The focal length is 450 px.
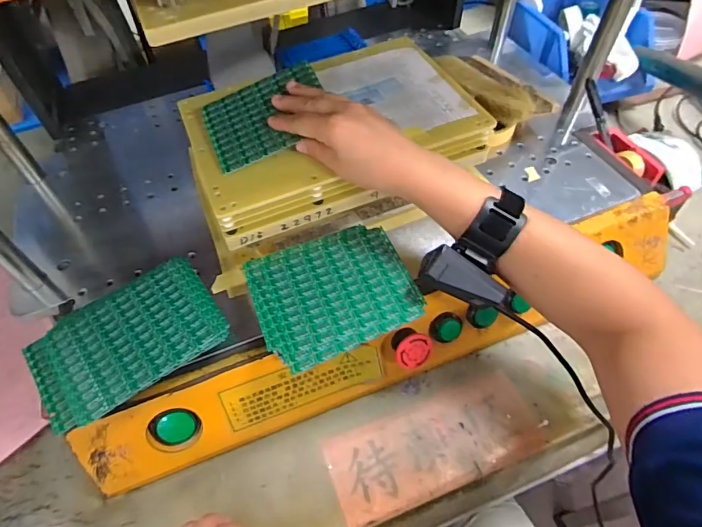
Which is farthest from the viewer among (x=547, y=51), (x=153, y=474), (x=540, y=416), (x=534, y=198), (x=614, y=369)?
(x=547, y=51)

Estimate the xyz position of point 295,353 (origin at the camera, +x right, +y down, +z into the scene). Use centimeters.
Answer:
(-4.7, 7.4, 36.8)

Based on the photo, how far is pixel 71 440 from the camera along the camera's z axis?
370mm

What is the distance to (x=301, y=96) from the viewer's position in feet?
1.406

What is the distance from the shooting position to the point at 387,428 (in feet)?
1.480

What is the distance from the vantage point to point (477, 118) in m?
0.460

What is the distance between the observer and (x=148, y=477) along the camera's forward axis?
40.7cm

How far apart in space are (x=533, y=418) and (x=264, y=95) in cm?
42.3

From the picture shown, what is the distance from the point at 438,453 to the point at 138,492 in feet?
0.952

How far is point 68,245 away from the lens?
588mm

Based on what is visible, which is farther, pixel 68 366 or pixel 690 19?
pixel 690 19

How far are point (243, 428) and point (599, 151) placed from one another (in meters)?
0.510

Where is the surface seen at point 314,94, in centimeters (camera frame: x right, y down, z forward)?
(-3.6, -16.1, 42.4)

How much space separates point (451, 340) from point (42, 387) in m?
0.377

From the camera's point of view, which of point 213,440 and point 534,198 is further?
point 534,198

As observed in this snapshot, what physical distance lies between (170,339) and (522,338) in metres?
0.366

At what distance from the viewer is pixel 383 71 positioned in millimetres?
514

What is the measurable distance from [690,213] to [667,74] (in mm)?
201

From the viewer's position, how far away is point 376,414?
0.460m

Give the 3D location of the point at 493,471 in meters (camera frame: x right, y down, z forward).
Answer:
(0.131, 0.194, 0.426)

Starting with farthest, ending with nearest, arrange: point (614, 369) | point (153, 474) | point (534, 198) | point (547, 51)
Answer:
point (547, 51)
point (534, 198)
point (153, 474)
point (614, 369)

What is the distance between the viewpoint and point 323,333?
0.378m
